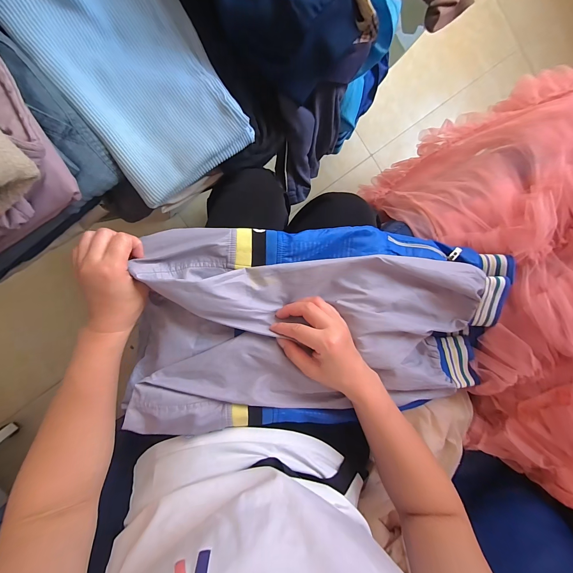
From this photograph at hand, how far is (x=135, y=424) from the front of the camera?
0.339 meters

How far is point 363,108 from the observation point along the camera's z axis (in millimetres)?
430

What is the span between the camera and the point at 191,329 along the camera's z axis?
1.167 feet

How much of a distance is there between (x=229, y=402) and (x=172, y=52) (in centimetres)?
45.0

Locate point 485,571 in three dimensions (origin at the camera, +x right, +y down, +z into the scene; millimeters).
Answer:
(216, 309, 292)

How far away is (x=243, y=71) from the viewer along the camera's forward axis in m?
0.359

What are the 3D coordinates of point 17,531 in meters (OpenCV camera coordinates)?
(-0.246, 0.224, 0.246)

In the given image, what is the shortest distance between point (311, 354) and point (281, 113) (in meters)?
0.331

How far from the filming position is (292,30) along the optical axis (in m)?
0.315

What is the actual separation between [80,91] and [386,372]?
516 millimetres

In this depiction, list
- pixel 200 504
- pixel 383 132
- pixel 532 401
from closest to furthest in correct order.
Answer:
1. pixel 200 504
2. pixel 532 401
3. pixel 383 132

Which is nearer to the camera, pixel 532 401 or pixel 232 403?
pixel 232 403

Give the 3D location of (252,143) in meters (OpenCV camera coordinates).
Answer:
(-0.045, -0.193, 0.363)

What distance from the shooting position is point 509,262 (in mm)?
410

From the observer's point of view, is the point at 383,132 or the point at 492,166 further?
the point at 383,132

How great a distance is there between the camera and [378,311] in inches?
14.21

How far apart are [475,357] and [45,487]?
593mm

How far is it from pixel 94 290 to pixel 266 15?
0.373 m

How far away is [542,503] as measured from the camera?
1.520 feet

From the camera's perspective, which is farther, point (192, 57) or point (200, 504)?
point (192, 57)

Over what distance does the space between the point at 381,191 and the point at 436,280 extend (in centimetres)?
33.1

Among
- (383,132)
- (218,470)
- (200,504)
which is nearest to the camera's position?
(200,504)

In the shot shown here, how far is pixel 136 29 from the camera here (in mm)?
332
